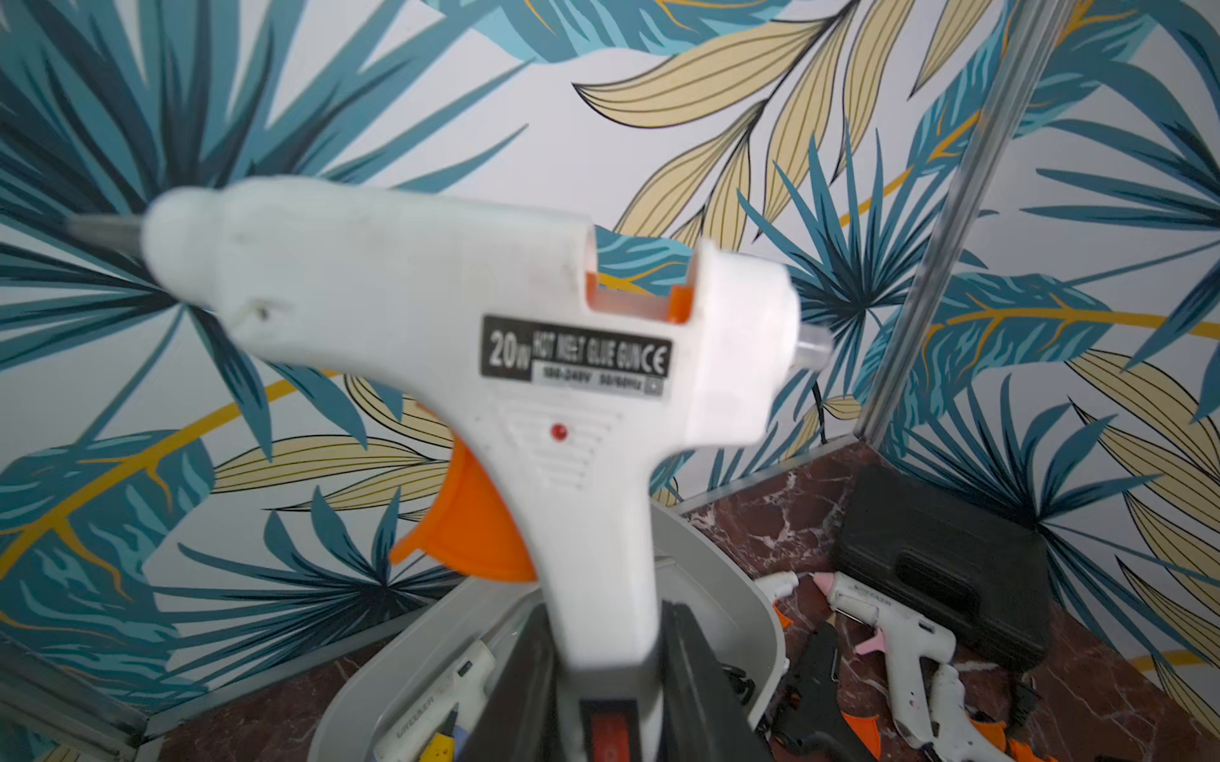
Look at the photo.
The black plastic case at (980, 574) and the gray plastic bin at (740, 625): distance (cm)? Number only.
32.3
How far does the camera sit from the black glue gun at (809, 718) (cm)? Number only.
47.3
